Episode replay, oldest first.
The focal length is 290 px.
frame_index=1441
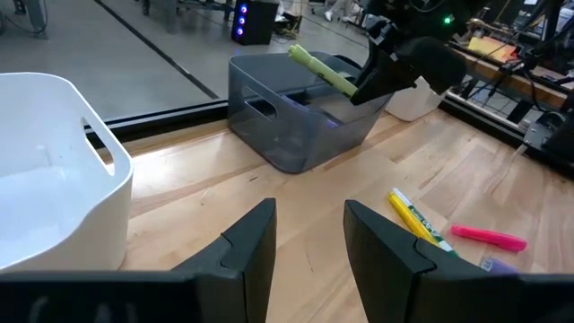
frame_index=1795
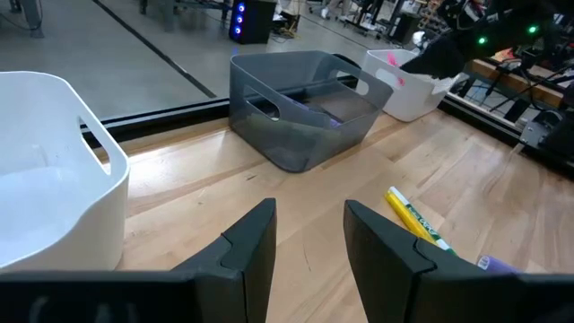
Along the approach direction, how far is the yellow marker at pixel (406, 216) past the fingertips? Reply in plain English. Only counting the approach direction, the yellow marker at pixel (406, 216) is forward of the fingertip plane by 17.4 cm.
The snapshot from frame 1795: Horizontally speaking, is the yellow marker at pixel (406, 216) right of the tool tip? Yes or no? yes
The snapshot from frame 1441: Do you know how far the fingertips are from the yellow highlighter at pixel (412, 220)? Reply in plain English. The separation between the fingertips and the yellow highlighter at pixel (412, 220) measures 23.2 cm.
